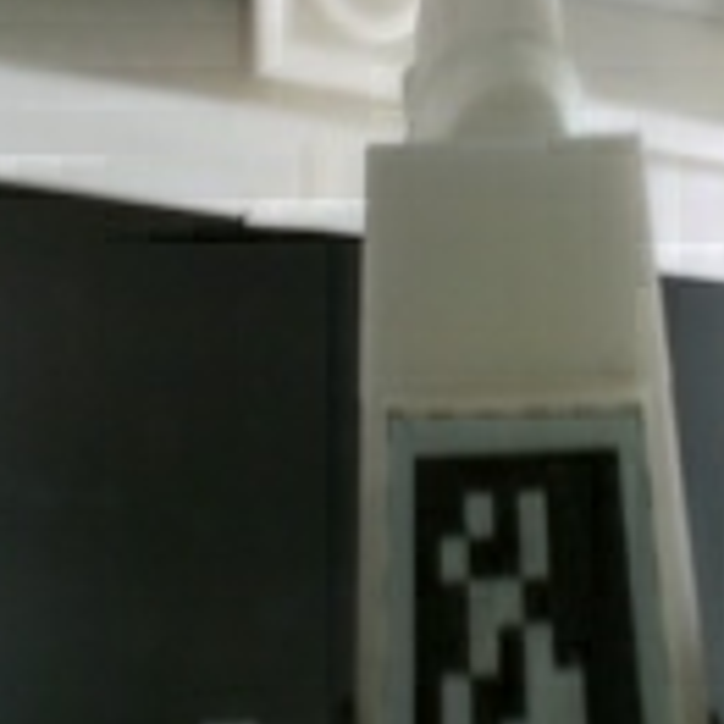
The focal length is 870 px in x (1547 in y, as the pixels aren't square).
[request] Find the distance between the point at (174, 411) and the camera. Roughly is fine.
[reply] Roughly 30 centimetres
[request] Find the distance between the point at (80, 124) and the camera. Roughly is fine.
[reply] Roughly 21 centimetres
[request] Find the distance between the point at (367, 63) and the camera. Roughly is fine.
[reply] Roughly 20 centimetres
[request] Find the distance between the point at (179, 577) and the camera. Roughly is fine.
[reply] Roughly 34 centimetres
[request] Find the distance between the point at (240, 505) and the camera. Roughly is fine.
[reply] Roughly 32 centimetres
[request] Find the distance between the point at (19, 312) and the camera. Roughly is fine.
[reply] Roughly 29 centimetres
